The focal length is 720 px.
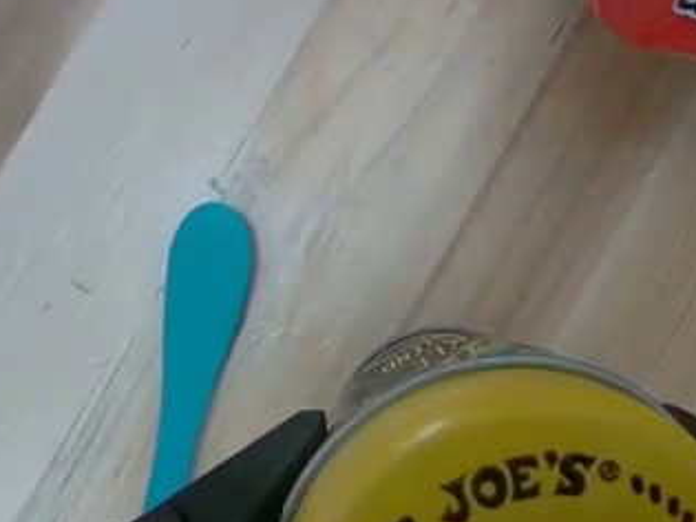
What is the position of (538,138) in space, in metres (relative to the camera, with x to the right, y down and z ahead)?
(0.046, -0.029, 0.171)

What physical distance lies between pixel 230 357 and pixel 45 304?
0.044m

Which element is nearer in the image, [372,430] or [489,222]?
[372,430]

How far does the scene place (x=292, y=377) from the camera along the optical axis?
17.0 cm

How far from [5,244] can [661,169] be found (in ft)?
0.512

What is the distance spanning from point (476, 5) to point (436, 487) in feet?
0.461

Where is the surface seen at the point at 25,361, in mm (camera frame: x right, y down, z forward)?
(-74, 24, 173)

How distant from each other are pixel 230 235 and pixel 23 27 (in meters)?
0.068

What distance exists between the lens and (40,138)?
0.176 metres

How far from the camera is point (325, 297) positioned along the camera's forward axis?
0.561 ft

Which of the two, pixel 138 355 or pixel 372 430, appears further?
pixel 138 355

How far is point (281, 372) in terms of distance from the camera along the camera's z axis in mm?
170

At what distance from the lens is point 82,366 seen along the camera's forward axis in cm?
17.3

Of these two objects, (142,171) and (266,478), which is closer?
(266,478)

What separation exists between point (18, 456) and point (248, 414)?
0.054 m

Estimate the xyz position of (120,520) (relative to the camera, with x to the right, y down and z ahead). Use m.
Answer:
(-0.053, 0.061, 0.170)

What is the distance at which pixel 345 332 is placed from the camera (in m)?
0.170

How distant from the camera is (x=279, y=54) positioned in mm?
175

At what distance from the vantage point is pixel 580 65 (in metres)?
0.171

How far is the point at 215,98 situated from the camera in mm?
175
